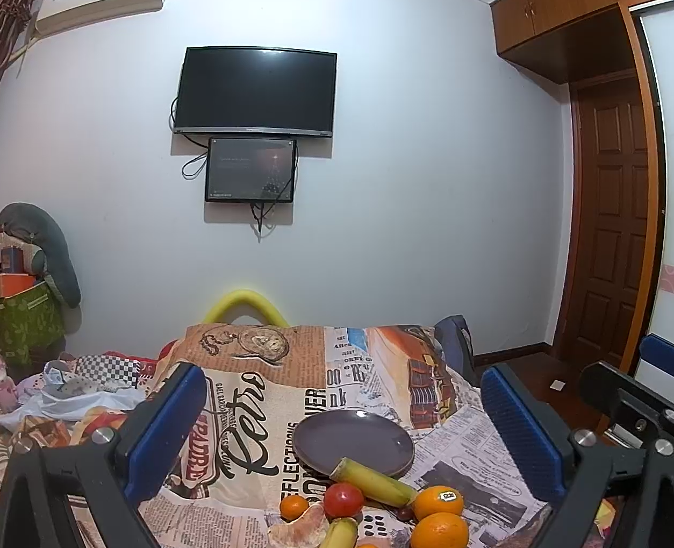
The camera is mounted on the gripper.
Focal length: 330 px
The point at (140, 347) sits 1.41m from the camera.
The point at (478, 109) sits 1.61m from the camera.
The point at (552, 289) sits 2.02m from the camera.
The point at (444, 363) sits 0.79m from the camera.
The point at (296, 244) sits 1.52m from the camera.
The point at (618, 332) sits 1.46m from the camera.
